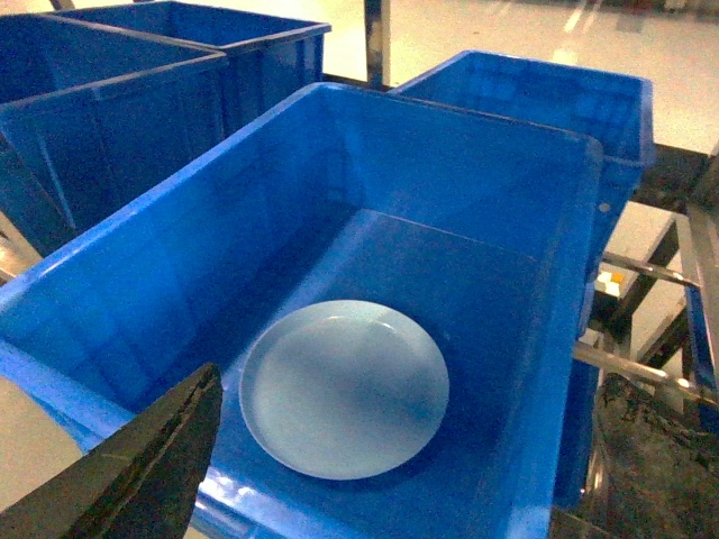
Operator: Which is closer to the camera if you compare pixel x=125, y=482 and pixel x=293, y=454?
(A) pixel x=293, y=454
(B) pixel x=125, y=482
Robot: B
Operator: Which is closer to the camera if you compare pixel x=272, y=402 and pixel x=90, y=493?
(A) pixel x=272, y=402
(B) pixel x=90, y=493
Robot: B
Operator: Which is closer to the camera if you compare pixel x=473, y=299 and pixel x=554, y=363?
(A) pixel x=554, y=363
(B) pixel x=473, y=299
Robot: A
Operator: At what distance from the camera does pixel x=398, y=291 appear?
(A) 335.1 cm
(B) 52.0 cm
(C) 96.8 cm
(D) 180.1 cm
Robot: B
Operator: What distance is there between pixel x=293, y=454 and pixel x=272, y=402?
(A) 3.7 cm
(B) 5.5 cm
Robot: B
